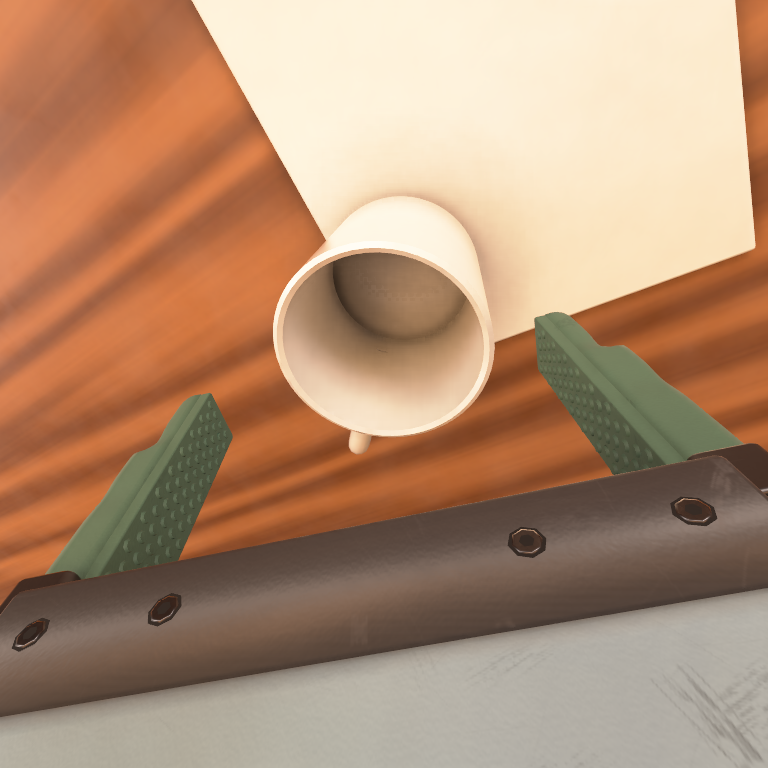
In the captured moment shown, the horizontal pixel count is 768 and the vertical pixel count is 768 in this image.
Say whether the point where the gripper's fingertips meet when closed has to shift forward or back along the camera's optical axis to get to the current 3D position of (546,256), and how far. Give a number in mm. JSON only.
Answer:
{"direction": "forward", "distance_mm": 85}

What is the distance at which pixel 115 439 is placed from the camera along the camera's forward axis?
0.369 m

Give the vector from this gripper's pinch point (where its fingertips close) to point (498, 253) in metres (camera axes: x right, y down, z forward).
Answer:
(0.066, -0.070, 0.087)

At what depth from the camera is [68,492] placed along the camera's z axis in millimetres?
419

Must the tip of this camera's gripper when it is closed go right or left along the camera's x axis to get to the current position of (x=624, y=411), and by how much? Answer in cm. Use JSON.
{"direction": "right", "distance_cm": 5.4}

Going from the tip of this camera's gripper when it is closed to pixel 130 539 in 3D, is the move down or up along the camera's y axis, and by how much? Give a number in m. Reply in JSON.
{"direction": "down", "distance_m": 0.036}

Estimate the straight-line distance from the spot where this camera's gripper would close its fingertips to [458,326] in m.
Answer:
0.105

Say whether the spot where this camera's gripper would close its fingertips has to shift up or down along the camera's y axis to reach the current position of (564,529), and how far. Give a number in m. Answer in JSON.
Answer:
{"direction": "down", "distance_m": 0.020}

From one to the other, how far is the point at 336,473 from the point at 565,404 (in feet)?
0.837

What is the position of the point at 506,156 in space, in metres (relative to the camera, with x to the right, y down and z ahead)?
(0.059, -0.110, 0.214)

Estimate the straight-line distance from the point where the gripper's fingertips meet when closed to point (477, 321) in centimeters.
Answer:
7.3

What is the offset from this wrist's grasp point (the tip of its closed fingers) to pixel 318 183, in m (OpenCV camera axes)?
(-0.031, -0.104, 0.079)

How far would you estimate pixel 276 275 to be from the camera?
269 mm

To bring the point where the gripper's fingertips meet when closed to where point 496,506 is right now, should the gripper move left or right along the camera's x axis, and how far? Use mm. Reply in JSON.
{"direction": "right", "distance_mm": 20}

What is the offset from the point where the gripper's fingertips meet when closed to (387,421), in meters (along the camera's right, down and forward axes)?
(0.005, 0.019, 0.055)

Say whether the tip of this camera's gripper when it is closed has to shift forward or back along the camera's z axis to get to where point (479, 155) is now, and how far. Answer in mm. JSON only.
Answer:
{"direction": "forward", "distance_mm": 62}

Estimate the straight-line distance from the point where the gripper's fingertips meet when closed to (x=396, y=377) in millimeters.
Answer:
85

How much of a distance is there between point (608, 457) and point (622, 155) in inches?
6.74

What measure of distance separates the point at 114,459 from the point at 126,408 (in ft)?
0.219

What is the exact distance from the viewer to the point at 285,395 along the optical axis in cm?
32.0
